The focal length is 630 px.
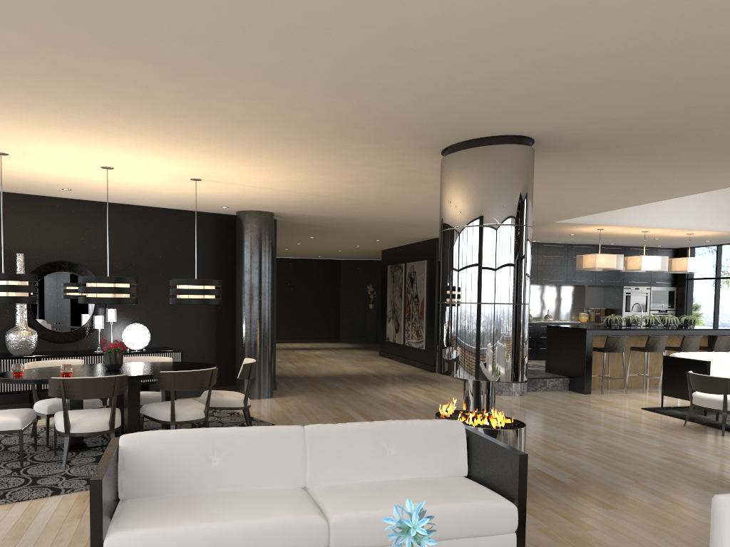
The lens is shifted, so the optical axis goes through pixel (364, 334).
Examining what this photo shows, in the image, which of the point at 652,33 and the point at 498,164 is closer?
the point at 652,33

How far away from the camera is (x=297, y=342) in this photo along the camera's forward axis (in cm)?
2029

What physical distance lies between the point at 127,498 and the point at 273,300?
6.33m

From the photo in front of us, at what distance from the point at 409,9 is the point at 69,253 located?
6.81m

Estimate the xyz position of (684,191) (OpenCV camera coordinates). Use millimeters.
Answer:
(3506, -1567, 6915)

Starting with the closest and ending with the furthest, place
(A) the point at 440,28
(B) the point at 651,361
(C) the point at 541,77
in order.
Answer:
(A) the point at 440,28
(C) the point at 541,77
(B) the point at 651,361

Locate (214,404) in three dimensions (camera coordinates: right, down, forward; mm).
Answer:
(-1594, 746, 6654)

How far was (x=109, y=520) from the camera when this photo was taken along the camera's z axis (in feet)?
9.34

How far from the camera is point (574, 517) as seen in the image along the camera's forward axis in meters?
4.41

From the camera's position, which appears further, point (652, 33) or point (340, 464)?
point (340, 464)

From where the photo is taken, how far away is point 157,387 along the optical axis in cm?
586

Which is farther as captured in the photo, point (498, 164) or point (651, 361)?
point (651, 361)

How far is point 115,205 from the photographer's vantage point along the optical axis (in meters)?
8.47

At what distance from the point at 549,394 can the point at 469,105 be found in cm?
695

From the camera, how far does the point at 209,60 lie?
10.7 ft

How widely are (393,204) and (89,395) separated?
4552mm

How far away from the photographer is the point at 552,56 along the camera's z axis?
10.3ft

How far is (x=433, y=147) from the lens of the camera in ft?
16.6

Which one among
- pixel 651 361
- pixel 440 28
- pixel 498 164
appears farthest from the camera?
pixel 651 361

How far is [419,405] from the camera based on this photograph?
889cm

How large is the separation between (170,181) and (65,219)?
7.18 feet

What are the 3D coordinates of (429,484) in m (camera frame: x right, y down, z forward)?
(0.35, 0.82, 3.43)

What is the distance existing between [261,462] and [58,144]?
3.49 metres
